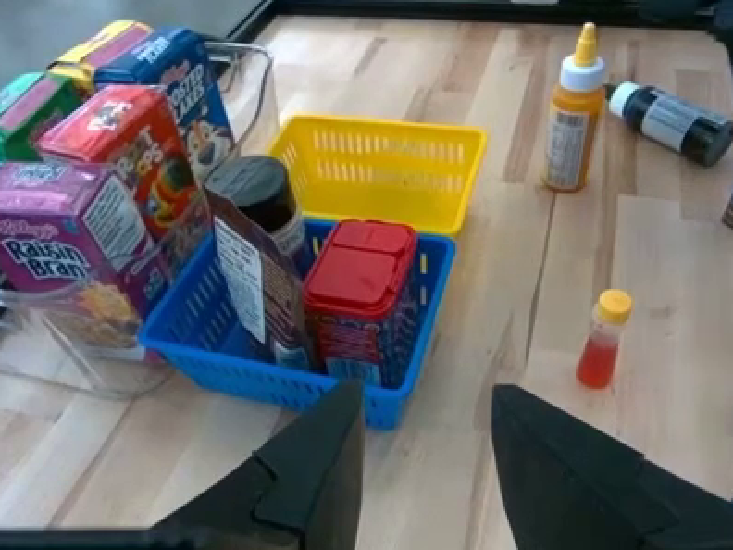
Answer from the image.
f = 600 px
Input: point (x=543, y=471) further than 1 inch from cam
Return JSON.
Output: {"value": true}
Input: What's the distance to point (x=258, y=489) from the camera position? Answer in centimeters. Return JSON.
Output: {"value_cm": 6.6}
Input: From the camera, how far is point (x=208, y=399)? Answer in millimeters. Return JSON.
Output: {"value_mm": 356}
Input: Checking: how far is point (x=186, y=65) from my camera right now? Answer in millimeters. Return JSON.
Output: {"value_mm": 411}
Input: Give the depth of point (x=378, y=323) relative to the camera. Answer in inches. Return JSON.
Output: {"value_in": 11.3}
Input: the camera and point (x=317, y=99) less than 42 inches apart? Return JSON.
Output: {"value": true}
